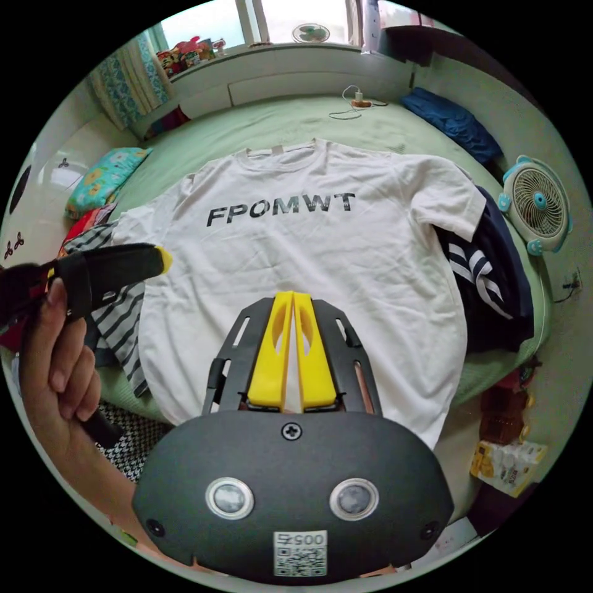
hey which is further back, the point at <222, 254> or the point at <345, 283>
point at <222, 254>
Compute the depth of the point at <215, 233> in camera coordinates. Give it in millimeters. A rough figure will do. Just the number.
336
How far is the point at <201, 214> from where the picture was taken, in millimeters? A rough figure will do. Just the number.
353
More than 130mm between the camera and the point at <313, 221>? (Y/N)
Y
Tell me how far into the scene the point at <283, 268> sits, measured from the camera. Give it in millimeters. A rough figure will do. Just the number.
294
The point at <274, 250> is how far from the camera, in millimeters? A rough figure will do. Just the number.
305
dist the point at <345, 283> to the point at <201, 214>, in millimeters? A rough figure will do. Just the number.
371
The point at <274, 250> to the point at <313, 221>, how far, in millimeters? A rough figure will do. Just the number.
95
